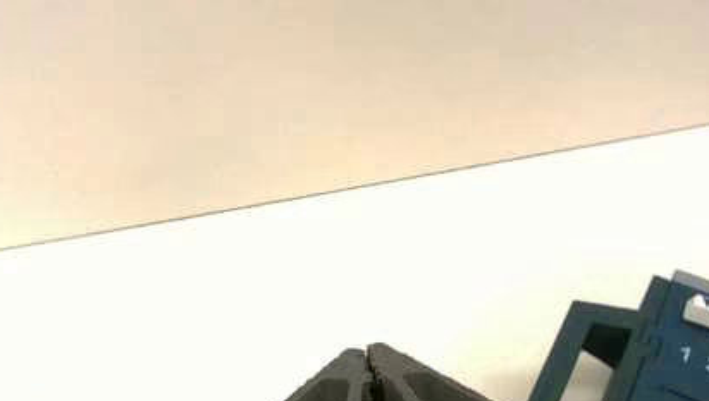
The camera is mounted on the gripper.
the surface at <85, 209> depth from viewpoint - 58.4 centimetres
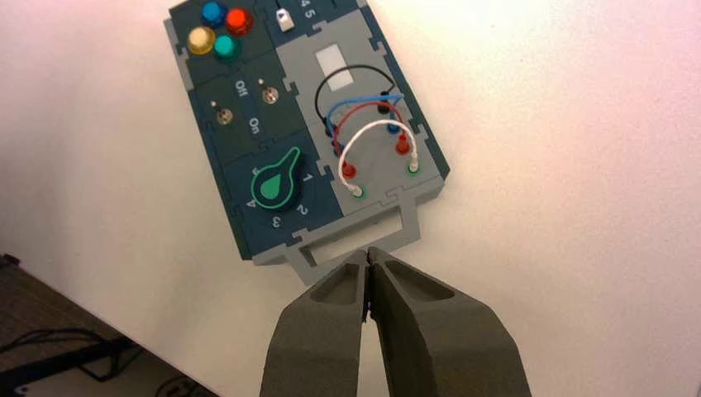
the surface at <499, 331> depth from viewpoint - 7.4 centimetres
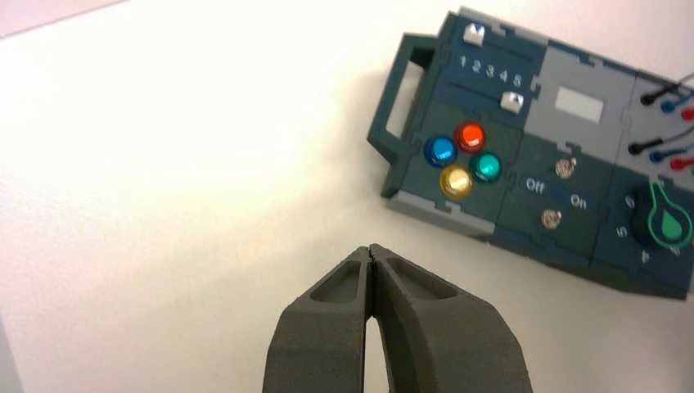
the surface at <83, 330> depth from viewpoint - 39.2 centimetres
